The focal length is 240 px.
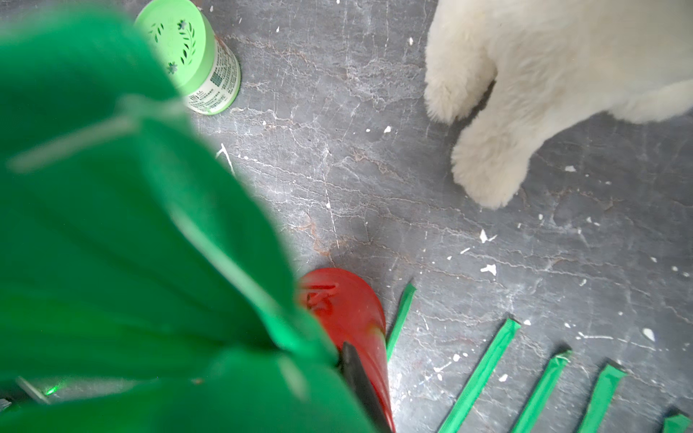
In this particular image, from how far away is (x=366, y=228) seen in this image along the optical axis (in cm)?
20.7

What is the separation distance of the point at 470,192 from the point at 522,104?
0.07 meters

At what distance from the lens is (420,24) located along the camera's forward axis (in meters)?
0.20

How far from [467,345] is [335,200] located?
0.15 meters

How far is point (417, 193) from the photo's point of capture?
0.654ft

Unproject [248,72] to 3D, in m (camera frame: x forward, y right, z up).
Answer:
(0.223, -0.078, 0.124)

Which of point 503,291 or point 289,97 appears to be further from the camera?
point 289,97

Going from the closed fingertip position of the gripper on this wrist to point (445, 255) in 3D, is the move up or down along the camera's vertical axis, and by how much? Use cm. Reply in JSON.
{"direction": "up", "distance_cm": 2.2}

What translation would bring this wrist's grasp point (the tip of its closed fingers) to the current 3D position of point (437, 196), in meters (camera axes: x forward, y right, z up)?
(0.102, 0.084, 0.066)

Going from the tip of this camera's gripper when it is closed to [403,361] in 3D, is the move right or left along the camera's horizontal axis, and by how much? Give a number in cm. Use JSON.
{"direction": "right", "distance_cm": 5.8}

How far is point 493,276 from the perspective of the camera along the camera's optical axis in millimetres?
191

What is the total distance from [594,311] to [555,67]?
0.572 ft

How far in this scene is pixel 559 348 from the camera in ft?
0.60

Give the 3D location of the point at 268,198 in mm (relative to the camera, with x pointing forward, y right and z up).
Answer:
(222, -60, 16)

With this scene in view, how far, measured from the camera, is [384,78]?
202 mm

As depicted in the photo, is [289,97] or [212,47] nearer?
[212,47]

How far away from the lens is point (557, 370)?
0.18m

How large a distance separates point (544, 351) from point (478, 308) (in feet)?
0.18

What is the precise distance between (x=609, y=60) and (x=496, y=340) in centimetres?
17.3

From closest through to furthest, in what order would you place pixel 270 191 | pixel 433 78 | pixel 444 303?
1. pixel 433 78
2. pixel 444 303
3. pixel 270 191

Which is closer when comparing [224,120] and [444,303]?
[444,303]

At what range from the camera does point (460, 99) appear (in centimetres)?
17.0

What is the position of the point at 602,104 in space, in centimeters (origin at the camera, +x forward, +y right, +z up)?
(10.6, 11.8, 4.6)

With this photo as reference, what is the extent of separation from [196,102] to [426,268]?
0.745 ft

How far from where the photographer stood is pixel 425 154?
19.8 centimetres

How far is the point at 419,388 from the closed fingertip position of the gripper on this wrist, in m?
0.15

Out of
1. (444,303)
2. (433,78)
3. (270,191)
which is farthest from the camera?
(270,191)
